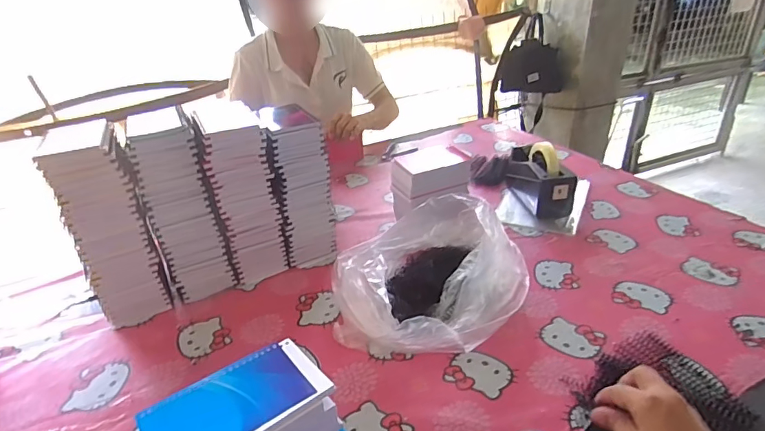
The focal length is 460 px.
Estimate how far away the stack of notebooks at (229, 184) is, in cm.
79.1
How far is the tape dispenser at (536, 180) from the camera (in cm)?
99.6
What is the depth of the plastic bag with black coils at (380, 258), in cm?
71.9
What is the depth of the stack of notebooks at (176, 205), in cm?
76.4
